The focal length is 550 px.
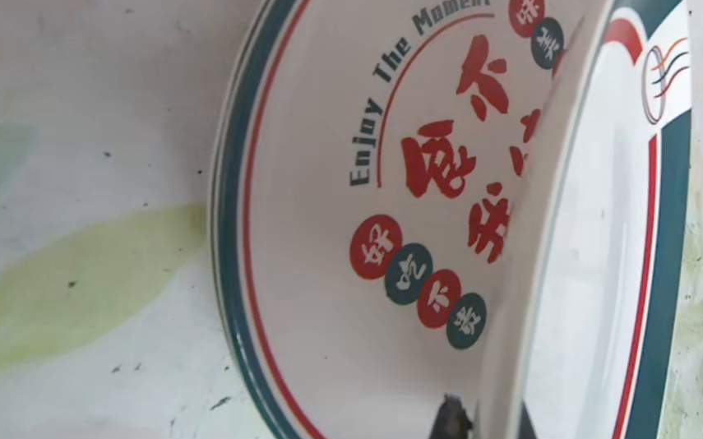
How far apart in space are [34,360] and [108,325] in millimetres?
15

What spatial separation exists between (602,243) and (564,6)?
8.7 cm

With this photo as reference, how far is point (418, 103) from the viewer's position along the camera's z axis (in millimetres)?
171

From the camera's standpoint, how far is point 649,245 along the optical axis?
0.185 m

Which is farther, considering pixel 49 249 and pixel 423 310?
pixel 423 310

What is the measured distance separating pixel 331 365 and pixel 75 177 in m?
0.078

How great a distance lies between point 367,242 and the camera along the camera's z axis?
17.2 centimetres

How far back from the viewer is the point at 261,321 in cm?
15.3

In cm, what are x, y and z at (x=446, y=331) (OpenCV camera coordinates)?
(3.4, 3.5, 19.7)

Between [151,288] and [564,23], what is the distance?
0.516 ft

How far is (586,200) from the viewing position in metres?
0.153

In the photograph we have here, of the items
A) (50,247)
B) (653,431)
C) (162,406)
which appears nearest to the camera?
(50,247)

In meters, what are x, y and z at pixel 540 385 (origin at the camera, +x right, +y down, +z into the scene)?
(0.050, 0.041, 0.147)

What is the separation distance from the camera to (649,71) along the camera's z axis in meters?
0.154

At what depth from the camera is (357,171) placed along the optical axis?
16.4 centimetres

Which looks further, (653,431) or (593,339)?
(653,431)

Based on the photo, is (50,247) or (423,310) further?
(423,310)

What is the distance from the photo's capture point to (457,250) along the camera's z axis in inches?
7.58

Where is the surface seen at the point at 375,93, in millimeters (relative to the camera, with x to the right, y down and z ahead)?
(7, -35, 161)

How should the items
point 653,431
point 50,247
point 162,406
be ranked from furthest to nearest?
point 653,431 > point 162,406 > point 50,247

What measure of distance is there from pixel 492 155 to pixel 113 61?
0.116 m

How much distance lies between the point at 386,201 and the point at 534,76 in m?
0.075

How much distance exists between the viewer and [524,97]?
0.194 metres
